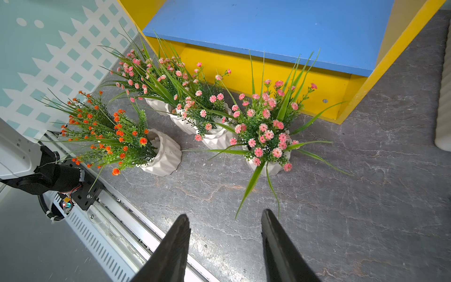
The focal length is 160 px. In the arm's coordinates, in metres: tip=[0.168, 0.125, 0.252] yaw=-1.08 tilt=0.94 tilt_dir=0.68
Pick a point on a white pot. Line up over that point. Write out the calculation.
White pot: pixel (163, 163)
Spot straight below the gripper: (253, 222)
Error right in the picture ~ -0.184 m
Error up in the picture ~ 0.106 m
Picture right, in the arm's axes = (cos(yaw), sin(yaw)) = (cos(-1.08), sin(-1.08)) = (0.471, -0.882)
Picture up, in the arm's axes = (-sin(yaw), cos(yaw)) = (0.882, 0.471)
Move = error right * picture right + error up * picture up = -0.184 * (0.471, -0.882) + 0.106 * (0.882, 0.471) = (0.007, 0.212) m
New position = tip + move = (0.168, 0.125) + (0.007, 0.212) = (0.175, 0.337) m
Distance to move = sqrt(0.007**2 + 0.212**2) = 0.212 m
Already lined up (within 0.02 m)? 0.212 >= 0.02, so no
